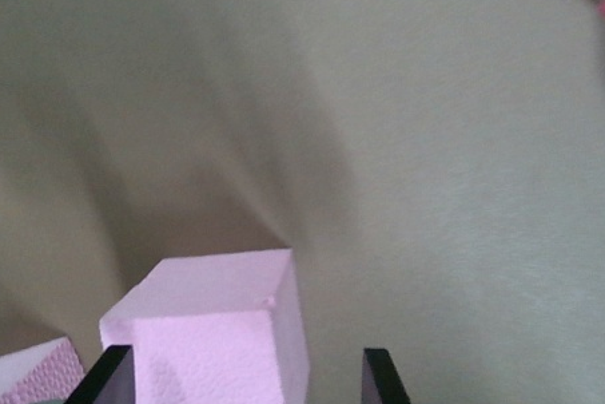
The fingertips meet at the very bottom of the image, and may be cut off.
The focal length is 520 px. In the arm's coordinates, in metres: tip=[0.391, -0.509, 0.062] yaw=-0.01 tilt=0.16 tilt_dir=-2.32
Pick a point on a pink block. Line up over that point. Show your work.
Pink block: pixel (213, 324)
Spot straight below the gripper: (249, 381)
Offset right in the picture ≈ -0.011 m
Offset up in the picture ≈ 0.019 m
Picture right, in the arm's axes = (cos(yaw), sin(yaw)) = (cos(-0.01), sin(-0.01)) = (1.000, -0.010)
Picture up, in the arm's axes = (-sin(yaw), cos(yaw)) = (0.010, 1.000)
Move = offset right × picture right + offset up × picture up = -0.011 × (1.000, -0.010) + 0.019 × (0.010, 1.000) = (-0.011, 0.019) m
Goal = tip + move = (0.391, -0.509) + (-0.011, 0.019) = (0.380, -0.490) m
Length of the move = √((-0.011)² + 0.019²) = 0.022 m
Lined up to begin with (within 0.02 m)? 0.022 ≥ 0.02, so no
